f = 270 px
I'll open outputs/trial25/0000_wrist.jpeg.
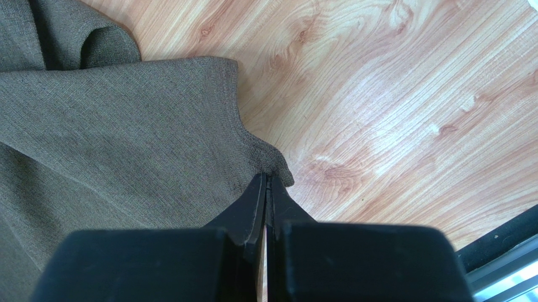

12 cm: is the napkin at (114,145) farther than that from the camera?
yes
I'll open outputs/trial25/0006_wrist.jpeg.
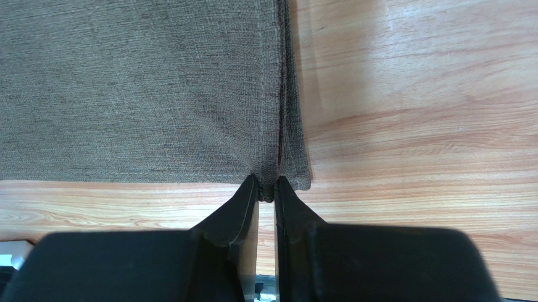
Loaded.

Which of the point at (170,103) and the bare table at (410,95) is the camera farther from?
the point at (170,103)
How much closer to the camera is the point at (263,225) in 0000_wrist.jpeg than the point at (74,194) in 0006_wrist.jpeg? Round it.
15 cm
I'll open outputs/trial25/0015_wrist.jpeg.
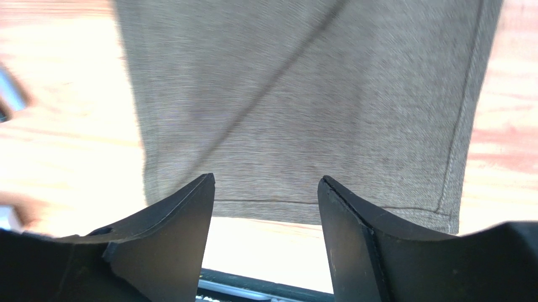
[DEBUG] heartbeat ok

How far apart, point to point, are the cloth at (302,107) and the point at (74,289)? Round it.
17 cm
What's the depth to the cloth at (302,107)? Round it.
20 cm
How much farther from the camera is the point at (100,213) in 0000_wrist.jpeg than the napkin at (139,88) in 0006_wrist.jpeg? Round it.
12 cm
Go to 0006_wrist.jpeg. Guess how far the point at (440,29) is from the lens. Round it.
10 cm
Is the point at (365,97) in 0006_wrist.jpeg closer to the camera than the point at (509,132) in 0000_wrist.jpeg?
yes
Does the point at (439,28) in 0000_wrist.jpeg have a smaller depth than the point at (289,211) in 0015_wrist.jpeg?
yes
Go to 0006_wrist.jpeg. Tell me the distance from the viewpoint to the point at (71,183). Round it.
23 cm
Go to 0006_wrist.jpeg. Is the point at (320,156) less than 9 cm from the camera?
no
